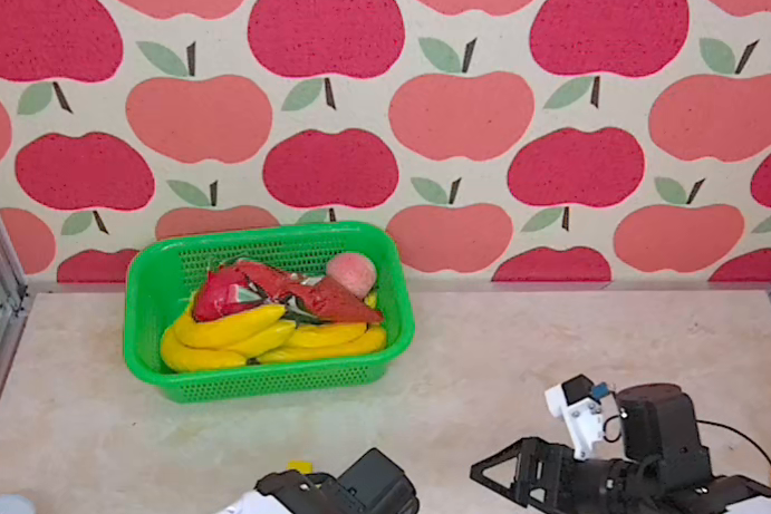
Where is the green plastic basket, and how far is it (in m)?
(162, 271), 1.152 m
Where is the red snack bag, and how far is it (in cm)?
(237, 287), 110.9 cm
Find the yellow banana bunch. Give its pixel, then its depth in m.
(224, 341), 1.073 m
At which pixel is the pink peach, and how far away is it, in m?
(357, 271), 1.160 m
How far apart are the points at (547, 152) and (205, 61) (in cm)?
46.4
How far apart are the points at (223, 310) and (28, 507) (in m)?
0.354
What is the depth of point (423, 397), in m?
1.111
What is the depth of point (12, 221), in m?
1.181
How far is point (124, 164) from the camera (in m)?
1.111
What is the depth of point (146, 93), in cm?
102.4
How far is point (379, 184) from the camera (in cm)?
114.0
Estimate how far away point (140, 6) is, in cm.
94.5
